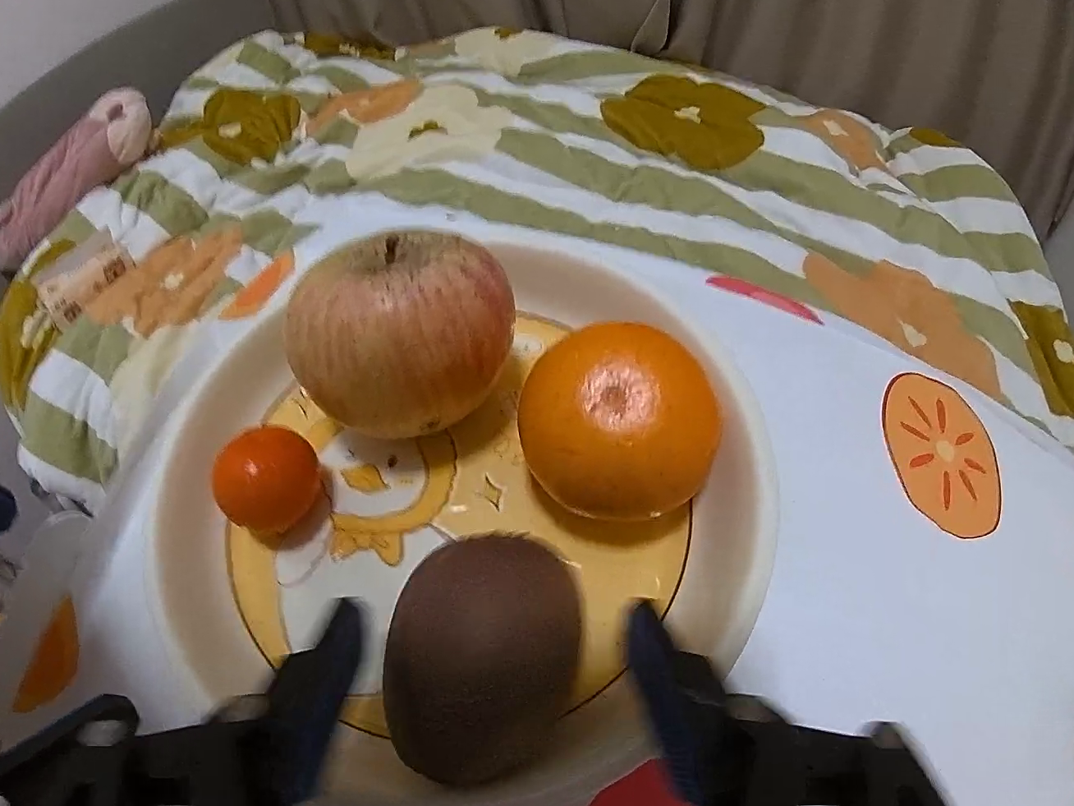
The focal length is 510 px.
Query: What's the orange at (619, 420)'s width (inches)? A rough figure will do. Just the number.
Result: 2
